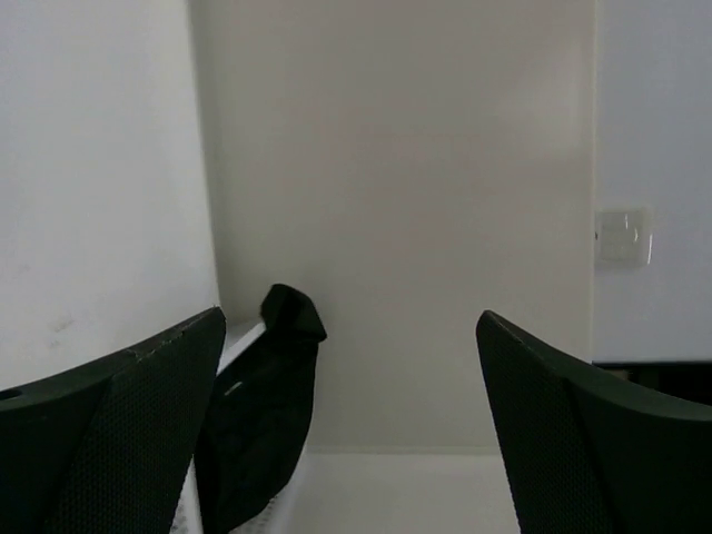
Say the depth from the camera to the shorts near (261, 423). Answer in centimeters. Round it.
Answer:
It's 58 cm away.
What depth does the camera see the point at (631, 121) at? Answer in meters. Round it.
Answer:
Looks like 0.62 m.
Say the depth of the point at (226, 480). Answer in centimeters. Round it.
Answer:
50 cm.
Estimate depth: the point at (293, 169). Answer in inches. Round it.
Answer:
The camera is 25 in from the point at (293, 169).
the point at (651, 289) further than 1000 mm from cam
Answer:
no
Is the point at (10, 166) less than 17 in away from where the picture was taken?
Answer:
yes
